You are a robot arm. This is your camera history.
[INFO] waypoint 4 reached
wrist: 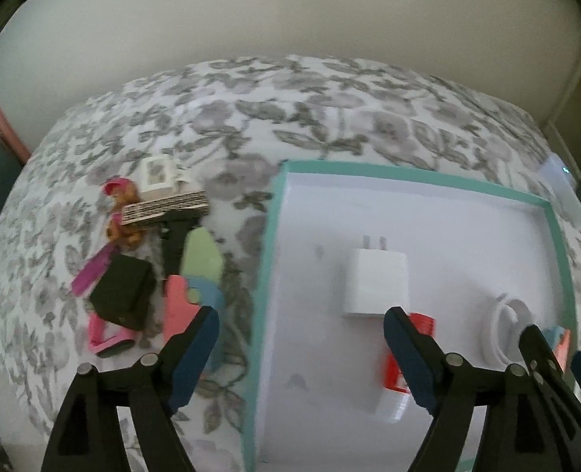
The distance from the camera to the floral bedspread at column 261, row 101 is two hundred seventy millimetres.
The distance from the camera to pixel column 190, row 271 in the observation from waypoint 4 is one hundred fifty-five millimetres.
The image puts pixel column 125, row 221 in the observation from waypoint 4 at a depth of one hundred seventy-seven millimetres.
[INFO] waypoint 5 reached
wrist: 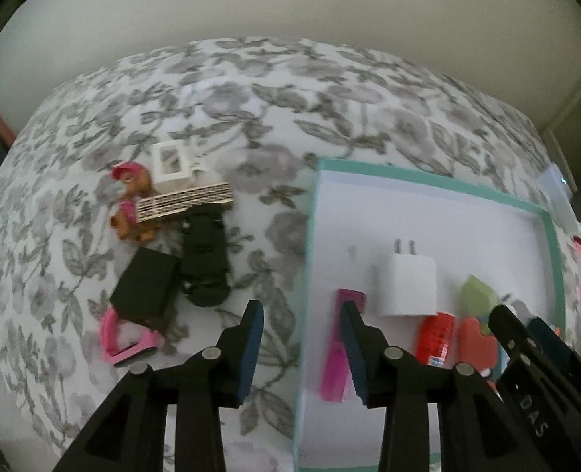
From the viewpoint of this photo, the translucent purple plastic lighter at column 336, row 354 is one hundred fifty-two millimetres away.
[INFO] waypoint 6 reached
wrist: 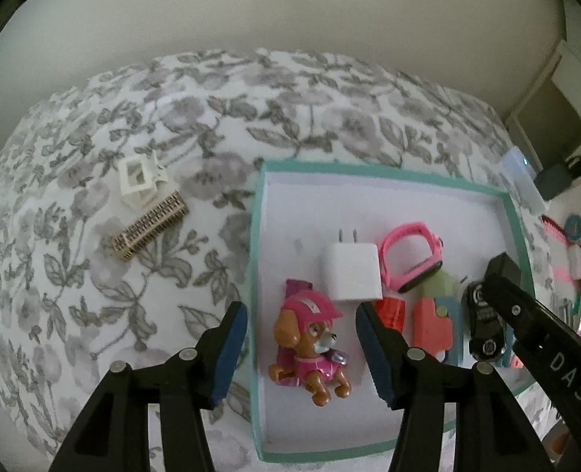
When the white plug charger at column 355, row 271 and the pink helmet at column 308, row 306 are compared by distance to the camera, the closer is the pink helmet.
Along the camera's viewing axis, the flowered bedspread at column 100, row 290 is one hundred eighty-one millimetres out.
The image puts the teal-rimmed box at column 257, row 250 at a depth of one hundred eighty-one millimetres.
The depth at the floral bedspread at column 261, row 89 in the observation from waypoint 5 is two hundred fifty-eight millimetres.
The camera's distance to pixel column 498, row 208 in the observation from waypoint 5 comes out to one hundred ninety-four millimetres.
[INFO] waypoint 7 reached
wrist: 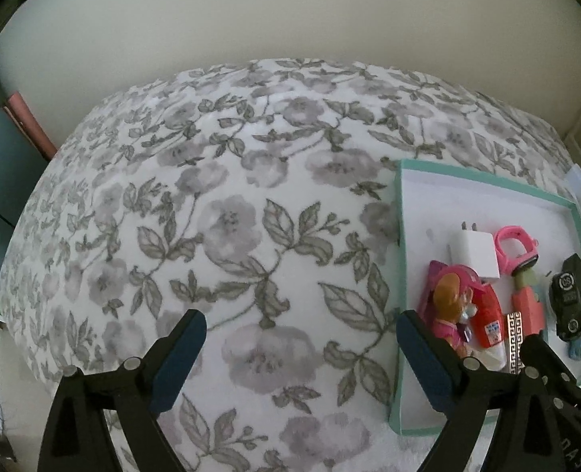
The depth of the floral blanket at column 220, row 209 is two hundred forty-five millimetres.
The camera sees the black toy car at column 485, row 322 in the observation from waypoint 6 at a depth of one hundred thirty-six millimetres.
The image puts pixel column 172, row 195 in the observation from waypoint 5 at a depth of one hundred seventy-nine millimetres.
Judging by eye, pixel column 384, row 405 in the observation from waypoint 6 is one hundred fifty-five millimetres from the camera.
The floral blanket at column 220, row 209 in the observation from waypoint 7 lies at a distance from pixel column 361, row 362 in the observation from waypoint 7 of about one hundred ninety-two millimetres.
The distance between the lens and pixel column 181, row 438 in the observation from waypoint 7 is one hundred forty-five millimetres.
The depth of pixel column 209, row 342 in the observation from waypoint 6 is eighty-four millimetres.
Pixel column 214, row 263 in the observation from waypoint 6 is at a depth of one hundred ninety-eight millimetres.
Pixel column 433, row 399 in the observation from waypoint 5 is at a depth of sixty millimetres.
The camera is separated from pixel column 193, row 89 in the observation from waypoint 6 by two hundred eighty-six millimetres.
